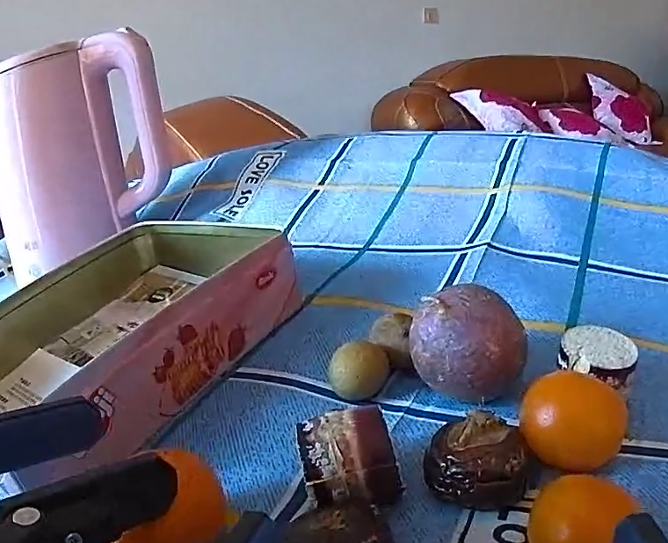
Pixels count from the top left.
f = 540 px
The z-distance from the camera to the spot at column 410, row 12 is 102 in.
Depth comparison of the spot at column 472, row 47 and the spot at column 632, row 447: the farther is the spot at column 472, row 47.
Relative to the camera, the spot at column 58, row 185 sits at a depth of 17 in.
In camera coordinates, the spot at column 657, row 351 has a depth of 9 in.
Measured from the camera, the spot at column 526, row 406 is 7 in away.
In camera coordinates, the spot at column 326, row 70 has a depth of 99 in.
